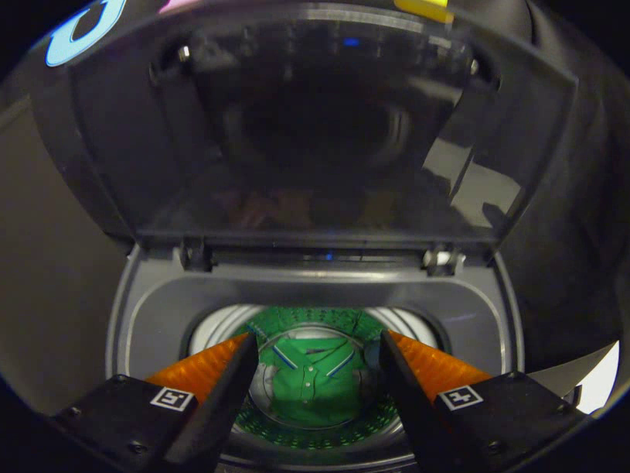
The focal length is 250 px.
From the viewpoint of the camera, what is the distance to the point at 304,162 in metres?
0.164

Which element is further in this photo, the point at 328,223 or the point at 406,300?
the point at 406,300

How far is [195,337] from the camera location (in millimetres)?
230

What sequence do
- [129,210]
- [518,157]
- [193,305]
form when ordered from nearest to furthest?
[518,157], [129,210], [193,305]

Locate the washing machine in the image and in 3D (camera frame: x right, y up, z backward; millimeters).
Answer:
(145, 322), at (-154, -88, -180)

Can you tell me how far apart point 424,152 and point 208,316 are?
271 mm

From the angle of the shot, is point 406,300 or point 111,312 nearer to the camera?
point 111,312

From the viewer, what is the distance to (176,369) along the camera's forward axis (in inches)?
3.64

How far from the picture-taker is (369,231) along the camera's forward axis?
210mm

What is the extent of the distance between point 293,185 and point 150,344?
8.14 inches

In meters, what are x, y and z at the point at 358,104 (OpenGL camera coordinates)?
(0.026, 0.092, -0.132)

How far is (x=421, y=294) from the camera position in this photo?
0.229 meters

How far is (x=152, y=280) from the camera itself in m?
0.199

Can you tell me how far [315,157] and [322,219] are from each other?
0.060 metres

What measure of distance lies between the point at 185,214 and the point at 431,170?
200 millimetres

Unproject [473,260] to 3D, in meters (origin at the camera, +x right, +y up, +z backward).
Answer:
(0.168, -0.029, -0.231)

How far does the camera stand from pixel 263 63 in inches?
4.24

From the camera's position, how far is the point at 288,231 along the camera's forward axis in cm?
21.0
